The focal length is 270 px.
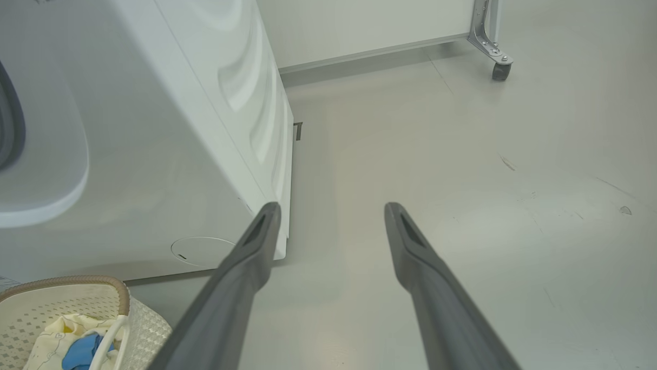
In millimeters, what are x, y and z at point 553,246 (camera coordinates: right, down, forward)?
(329, 90, 385)

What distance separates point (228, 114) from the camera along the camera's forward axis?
0.985ft

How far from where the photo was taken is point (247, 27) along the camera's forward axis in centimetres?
43.9

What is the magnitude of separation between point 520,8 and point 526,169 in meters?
0.898

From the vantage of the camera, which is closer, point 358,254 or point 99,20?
point 99,20

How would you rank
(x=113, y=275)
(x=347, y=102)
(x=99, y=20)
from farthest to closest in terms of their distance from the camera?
(x=347, y=102), (x=113, y=275), (x=99, y=20)

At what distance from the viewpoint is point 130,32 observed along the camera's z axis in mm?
173

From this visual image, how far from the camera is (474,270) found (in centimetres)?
37.6

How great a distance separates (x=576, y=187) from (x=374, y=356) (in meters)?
0.439

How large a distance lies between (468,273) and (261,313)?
0.308 metres

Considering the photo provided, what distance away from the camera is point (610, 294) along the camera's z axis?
12.71 inches

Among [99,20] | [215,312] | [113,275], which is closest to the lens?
[215,312]

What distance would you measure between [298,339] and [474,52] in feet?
3.011

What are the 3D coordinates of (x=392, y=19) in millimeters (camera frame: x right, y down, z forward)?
(167, -436, 740)

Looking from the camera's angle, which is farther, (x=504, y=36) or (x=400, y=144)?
(x=504, y=36)

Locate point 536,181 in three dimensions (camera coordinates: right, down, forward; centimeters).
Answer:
(36.5, -0.6, 47.4)

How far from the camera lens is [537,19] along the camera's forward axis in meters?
0.940

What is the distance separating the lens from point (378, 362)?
1.016 feet

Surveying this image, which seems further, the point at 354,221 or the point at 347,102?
the point at 347,102

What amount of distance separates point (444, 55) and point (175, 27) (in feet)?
2.730

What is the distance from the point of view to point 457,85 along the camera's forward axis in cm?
72.5

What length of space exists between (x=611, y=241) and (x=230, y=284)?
0.532 metres

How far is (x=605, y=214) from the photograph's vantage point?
0.406m
